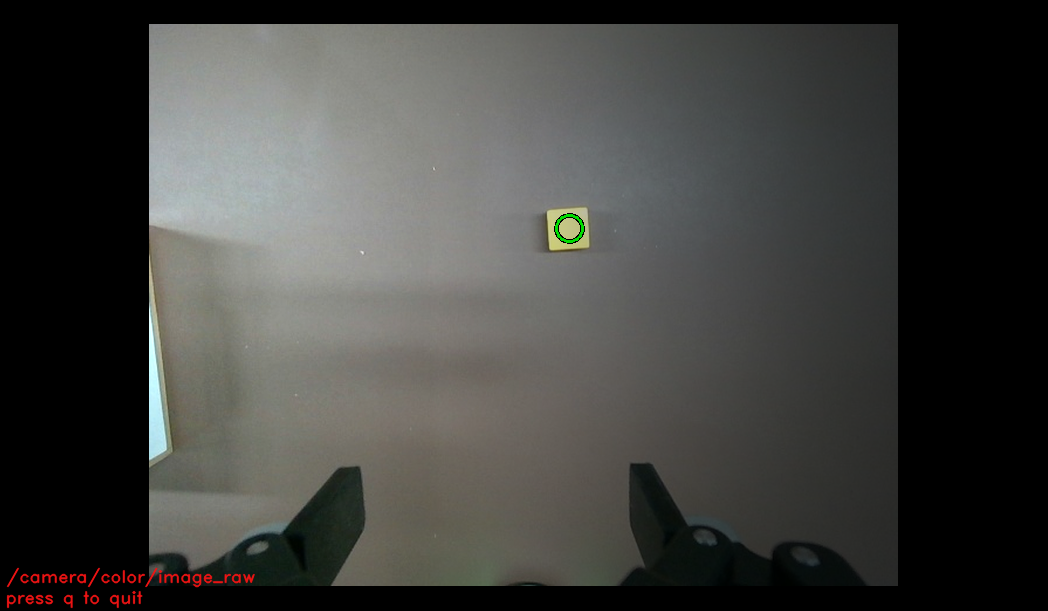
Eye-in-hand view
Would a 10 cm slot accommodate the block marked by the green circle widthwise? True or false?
true
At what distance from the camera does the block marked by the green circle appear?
About 56.4 cm.
